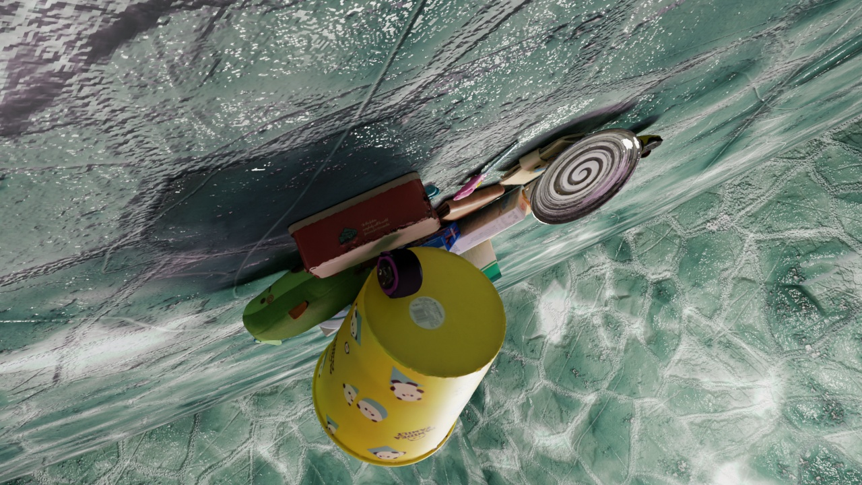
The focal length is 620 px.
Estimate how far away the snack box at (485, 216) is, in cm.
102.5
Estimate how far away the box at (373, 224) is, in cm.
74.6
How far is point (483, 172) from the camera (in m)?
0.805
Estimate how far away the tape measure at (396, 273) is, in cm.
71.5
